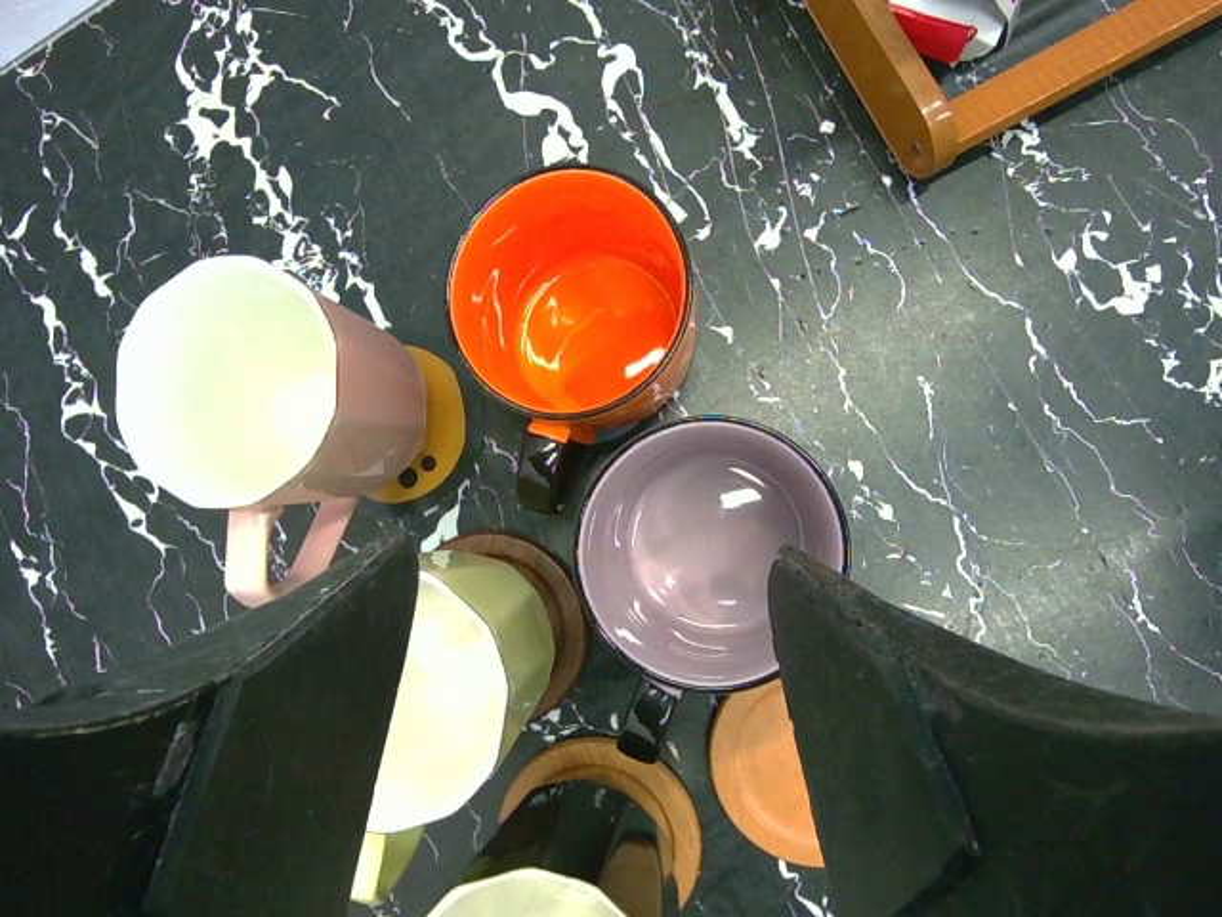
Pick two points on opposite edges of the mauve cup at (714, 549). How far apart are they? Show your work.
True span ≈ 8.7 cm
Edge pixels: (600, 631), (823, 473)
Span in the image = √((823 − 600)² + (631 − 473)²) = 273 px
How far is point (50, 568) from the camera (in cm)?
38.2
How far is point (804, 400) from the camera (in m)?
0.329
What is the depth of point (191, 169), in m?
0.381
